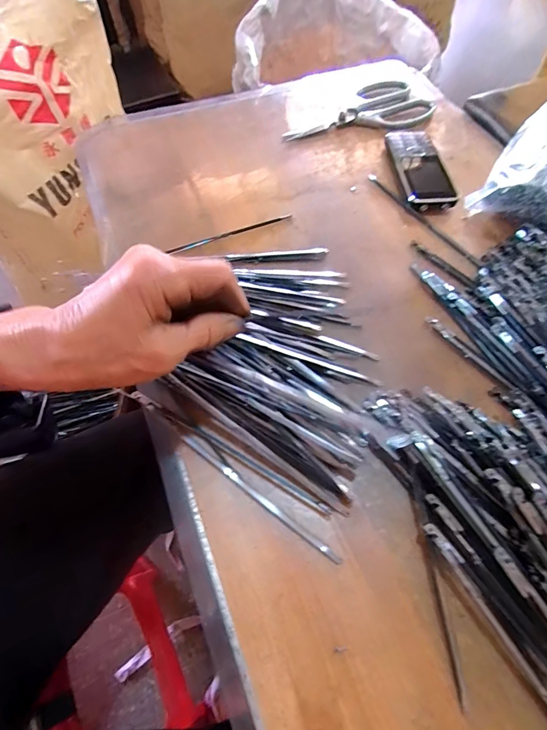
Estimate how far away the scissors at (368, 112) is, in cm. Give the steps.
Edges: (282, 134), (430, 118)
True span across the line of sight ~ 18.8 cm
Span in the image = sqrt((430 - 282)**2 + (134 - 118)**2) = 149 px
Focal length ~ 390 px
Distance = focal length * true span / span in the image = 390 * 18.8 / 149 = 49.2 cm
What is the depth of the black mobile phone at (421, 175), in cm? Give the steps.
Edges: (409, 131), (436, 209)
True span across the line of sight ~ 9.3 cm
Span in the image = sqrt((436 - 409)**2 + (209 - 131)**2) = 83 px
Distance = focal length * true span / span in the image = 390 * 9.3 / 83 = 43.7 cm
